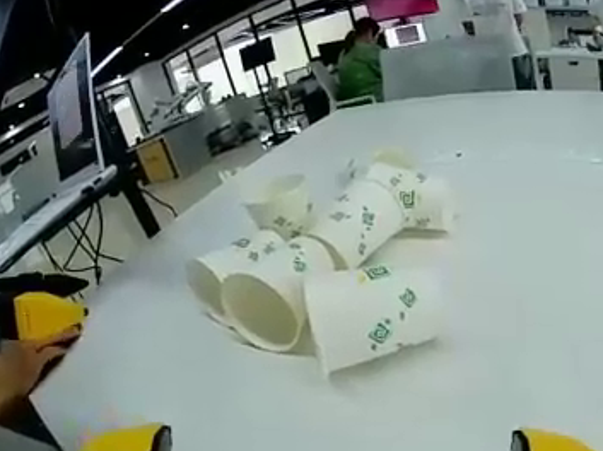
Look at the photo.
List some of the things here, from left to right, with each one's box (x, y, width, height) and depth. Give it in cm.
1. computer monitor: [46, 34, 58, 157], 47.4 cm
2. white paper cup: [186, 231, 99, 92], 30.7 cm
3. white paper cup: [222, 237, 111, 115], 26.4 cm
4. computer monitor: [239, 38, 36, 34], 367.0 cm
5. white paper cup: [244, 174, 69, 65], 34.5 cm
6. white paper cup: [304, 265, 138, 109], 21.4 cm
7. white paper cup: [307, 179, 98, 91], 32.9 cm
8. office chair: [311, 60, 67, 53], 229.7 cm
9. computer monitor: [318, 41, 27, 26], 390.9 cm
10. white paper cup: [340, 147, 77, 37], 42.1 cm
11. white paper cup: [366, 162, 88, 70], 34.3 cm
12. computer monitor: [384, 22, 43, 26], 256.7 cm

